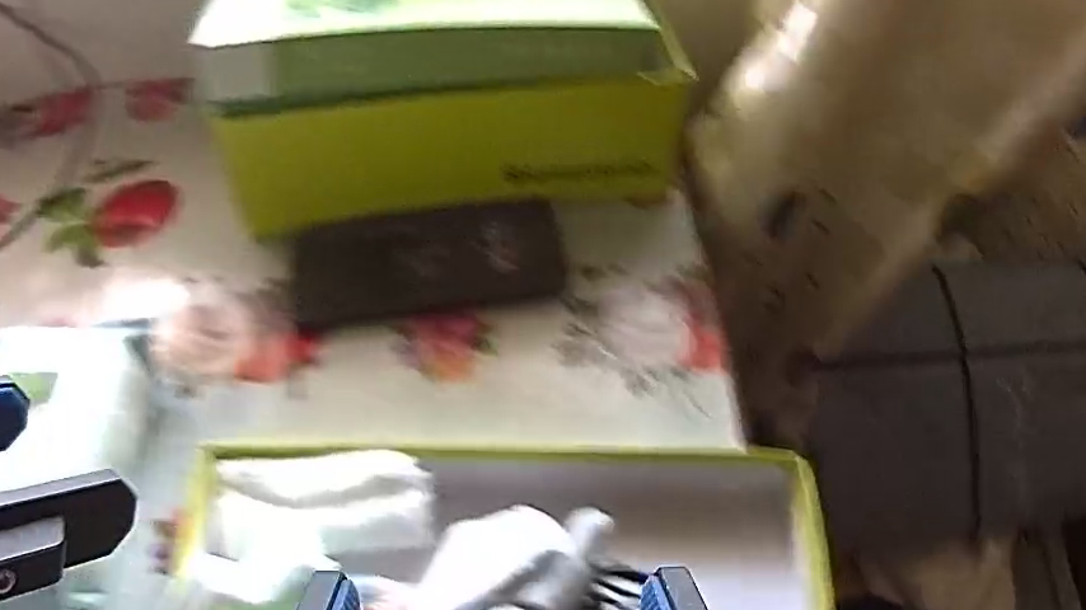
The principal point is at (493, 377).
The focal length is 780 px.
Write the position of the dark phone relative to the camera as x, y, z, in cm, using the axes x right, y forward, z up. [-3.9, 45.2, 7.3]
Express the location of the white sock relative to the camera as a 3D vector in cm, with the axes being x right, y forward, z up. [0.2, 30.0, -6.7]
